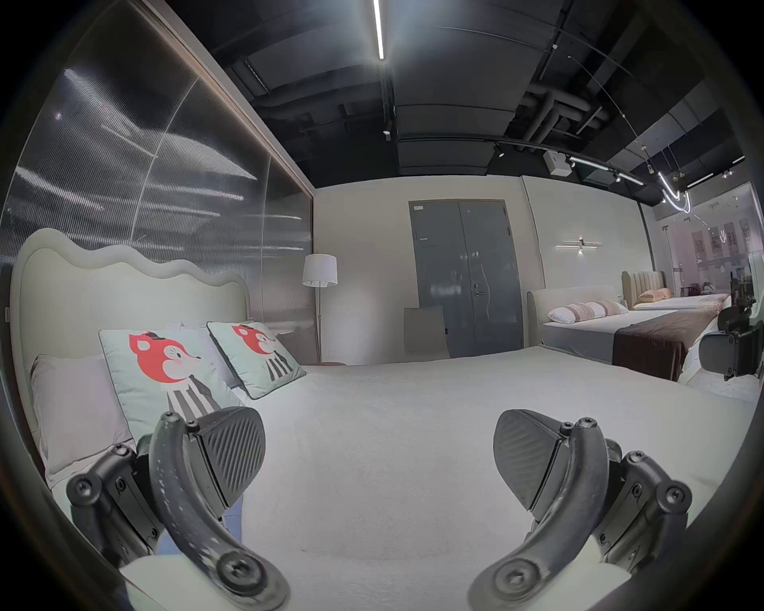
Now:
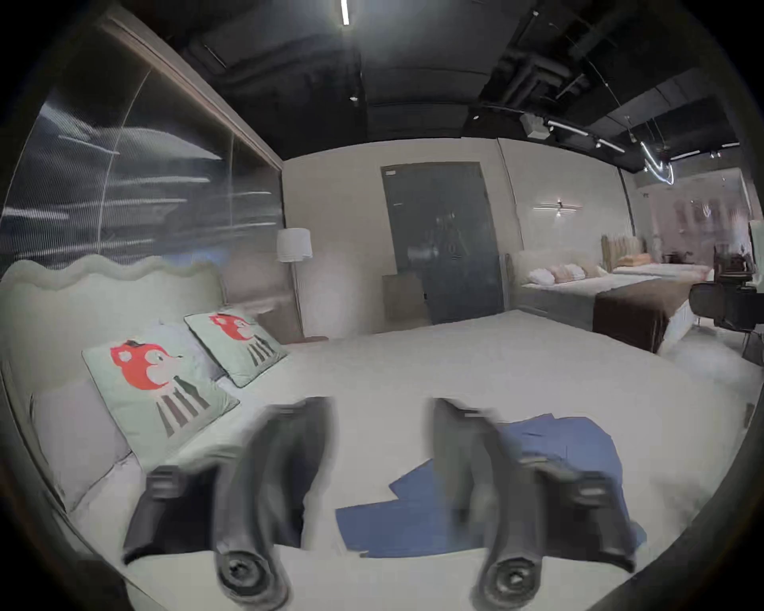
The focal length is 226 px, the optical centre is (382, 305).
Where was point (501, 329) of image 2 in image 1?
[522, 364]
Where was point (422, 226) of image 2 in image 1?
[446, 262]
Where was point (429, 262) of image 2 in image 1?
[452, 299]
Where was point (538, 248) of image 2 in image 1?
[560, 287]
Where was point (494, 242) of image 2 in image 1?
[516, 280]
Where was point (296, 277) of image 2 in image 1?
[319, 304]
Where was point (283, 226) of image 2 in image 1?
[311, 252]
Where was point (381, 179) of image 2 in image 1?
[408, 213]
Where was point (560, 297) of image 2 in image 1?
[580, 335]
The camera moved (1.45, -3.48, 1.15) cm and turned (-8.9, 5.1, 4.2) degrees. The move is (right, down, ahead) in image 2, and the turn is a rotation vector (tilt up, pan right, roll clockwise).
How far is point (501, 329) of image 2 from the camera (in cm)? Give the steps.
Match in image 1: (522, 364)
Lens distortion: too large to triangulate
Depth by eye ≈ 101.8 cm
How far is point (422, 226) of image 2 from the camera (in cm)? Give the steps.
Match in image 1: (446, 262)
Lens distortion: small
With the camera's turn undone = (446, 262) rotated by (8.9, -5.1, -4.2) degrees = (422, 221)
Shift in y = 221 − 226 = -5 px, too small to triangulate
Depth by eye ≈ 278.5 cm
